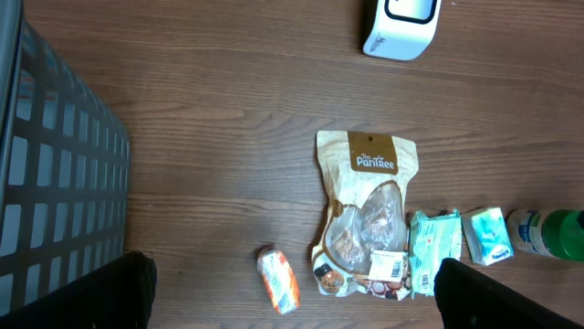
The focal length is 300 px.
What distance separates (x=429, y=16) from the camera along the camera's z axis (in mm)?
401

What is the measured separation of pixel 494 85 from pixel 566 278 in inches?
12.84

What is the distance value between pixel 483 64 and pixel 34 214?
1.945 ft

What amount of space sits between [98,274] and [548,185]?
61.7 cm

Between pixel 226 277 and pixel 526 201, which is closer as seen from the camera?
pixel 226 277

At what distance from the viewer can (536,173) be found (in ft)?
1.57

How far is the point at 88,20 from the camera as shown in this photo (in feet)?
1.31

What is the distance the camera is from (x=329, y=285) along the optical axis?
38.1 cm

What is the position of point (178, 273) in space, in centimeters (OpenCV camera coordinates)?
(-14.9, 14.0, 38.2)

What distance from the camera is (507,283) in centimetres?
45.0

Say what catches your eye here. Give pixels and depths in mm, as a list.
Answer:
- barcode label (388, 266): 391 mm

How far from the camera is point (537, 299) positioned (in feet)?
1.49

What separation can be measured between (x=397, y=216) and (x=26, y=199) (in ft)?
1.25

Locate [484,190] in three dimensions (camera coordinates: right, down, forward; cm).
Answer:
(29.8, 3.9, 45.9)

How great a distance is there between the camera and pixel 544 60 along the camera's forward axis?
0.50 meters

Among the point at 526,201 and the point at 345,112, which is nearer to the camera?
the point at 345,112

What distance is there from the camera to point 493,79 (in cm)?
48.5

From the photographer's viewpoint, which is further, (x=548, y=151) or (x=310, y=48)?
(x=548, y=151)
